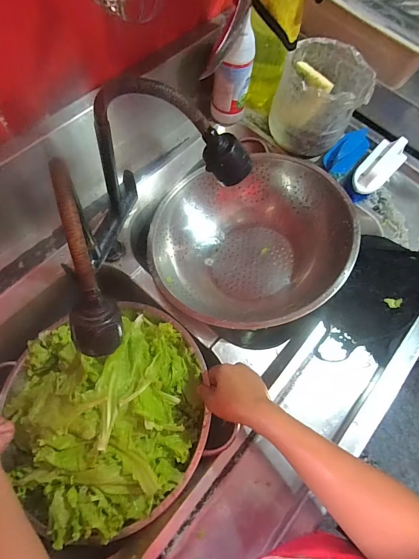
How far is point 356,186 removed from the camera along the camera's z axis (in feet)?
2.080

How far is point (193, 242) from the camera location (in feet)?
2.367

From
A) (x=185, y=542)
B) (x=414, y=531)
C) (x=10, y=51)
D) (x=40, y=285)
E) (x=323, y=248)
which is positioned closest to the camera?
(x=414, y=531)

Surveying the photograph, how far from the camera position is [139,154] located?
2.073 feet

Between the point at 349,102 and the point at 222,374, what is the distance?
495 mm

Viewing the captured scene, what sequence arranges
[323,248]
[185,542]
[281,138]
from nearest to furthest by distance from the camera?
1. [185,542]
2. [323,248]
3. [281,138]

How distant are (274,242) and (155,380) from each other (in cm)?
38.0

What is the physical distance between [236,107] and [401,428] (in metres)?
1.312

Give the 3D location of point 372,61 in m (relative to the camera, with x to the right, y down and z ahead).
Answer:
(0.357, -0.477, 0.750)

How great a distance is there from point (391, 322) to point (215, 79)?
543mm

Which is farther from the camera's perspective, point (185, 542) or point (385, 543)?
point (185, 542)

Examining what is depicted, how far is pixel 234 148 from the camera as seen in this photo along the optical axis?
1.338 feet

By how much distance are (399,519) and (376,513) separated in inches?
0.77

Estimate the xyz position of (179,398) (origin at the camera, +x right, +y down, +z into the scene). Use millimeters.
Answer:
(-45, 180, 518)

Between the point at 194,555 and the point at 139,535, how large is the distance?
0.244 ft

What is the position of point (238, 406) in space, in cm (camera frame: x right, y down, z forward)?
(3.6, 15.6, 42.1)

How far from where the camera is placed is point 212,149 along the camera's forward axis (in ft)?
1.360

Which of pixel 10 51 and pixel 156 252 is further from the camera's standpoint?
pixel 156 252

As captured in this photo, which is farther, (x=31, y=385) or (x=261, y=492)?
(x=31, y=385)

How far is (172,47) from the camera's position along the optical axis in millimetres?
511

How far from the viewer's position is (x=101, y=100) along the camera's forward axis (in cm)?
35.6

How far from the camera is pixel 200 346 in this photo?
0.552m

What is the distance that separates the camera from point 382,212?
66.6 centimetres
